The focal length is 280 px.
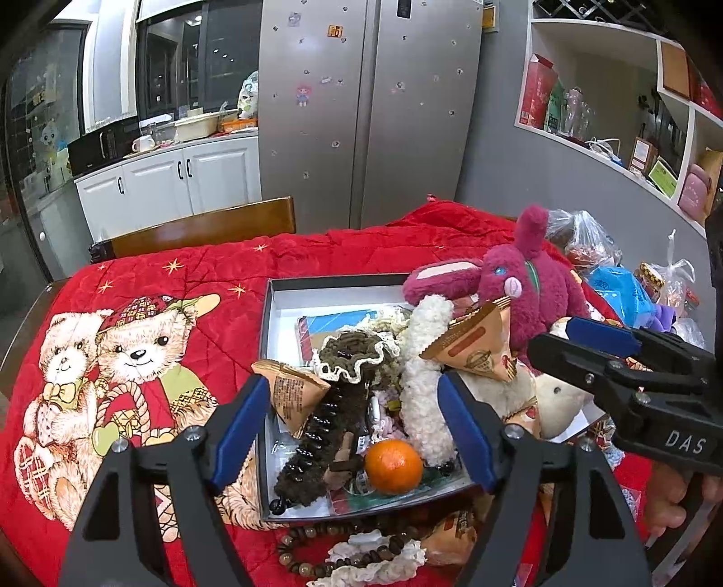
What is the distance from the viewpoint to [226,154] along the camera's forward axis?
4.028 feet

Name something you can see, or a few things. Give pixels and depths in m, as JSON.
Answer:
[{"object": "box", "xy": [289, 303], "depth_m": 0.274}, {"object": "tray", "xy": [270, 325], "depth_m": 0.242}, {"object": "dark brown scrunchie", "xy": [357, 357], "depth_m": 0.173}, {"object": "bright red quilted cover", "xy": [316, 262], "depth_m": 0.352}, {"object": "orange tangerine", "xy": [393, 466], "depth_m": 0.141}]

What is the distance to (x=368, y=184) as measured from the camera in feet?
3.67

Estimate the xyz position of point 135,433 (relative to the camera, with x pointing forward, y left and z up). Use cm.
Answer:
(16.1, 18.6, -11.1)

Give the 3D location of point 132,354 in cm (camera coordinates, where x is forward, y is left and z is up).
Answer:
(21.9, 23.4, -5.5)

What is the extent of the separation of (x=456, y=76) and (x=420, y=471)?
4.284 feet

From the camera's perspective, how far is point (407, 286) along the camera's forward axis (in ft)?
0.82

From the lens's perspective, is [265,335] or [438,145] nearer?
[265,335]

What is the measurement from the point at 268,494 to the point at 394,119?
1193 millimetres

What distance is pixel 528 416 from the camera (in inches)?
5.68

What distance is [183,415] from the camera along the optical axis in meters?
0.18

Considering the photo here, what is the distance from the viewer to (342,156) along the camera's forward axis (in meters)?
1.02

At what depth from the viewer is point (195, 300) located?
0.946ft

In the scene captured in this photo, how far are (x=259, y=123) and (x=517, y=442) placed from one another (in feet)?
3.77

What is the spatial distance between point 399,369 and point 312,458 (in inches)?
3.32

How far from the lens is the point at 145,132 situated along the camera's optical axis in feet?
3.74

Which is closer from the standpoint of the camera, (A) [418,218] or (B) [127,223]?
(A) [418,218]

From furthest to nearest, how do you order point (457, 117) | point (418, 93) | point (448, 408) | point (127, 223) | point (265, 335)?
point (127, 223)
point (457, 117)
point (418, 93)
point (265, 335)
point (448, 408)
